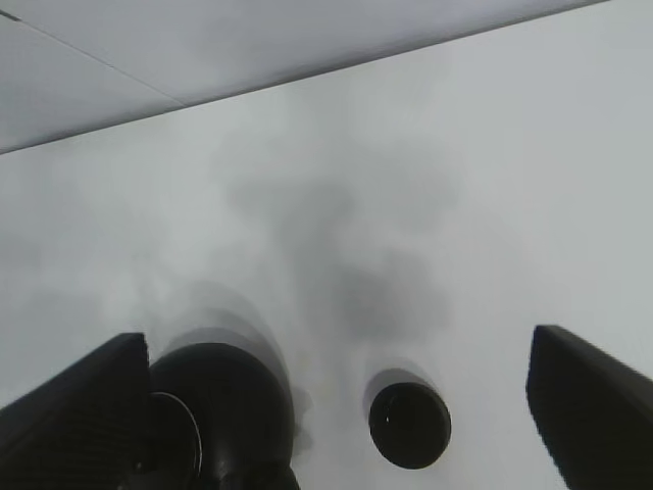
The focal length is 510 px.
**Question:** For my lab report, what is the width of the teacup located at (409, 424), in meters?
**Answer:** 0.053 meters

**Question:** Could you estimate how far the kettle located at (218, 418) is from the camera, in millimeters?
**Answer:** 318 millimeters

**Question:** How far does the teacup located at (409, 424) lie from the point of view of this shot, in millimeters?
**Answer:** 332 millimeters

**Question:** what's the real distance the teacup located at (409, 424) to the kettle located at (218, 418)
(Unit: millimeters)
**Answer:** 121 millimeters

